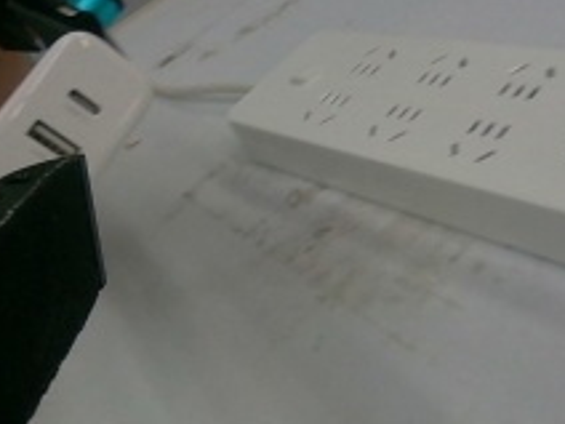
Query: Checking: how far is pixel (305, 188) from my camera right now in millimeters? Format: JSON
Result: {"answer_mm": 291}
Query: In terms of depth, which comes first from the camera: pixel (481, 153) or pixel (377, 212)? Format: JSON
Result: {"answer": "pixel (481, 153)"}
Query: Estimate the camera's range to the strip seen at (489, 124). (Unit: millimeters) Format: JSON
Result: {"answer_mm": 226}
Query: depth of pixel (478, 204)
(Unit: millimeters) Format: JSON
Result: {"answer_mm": 212}
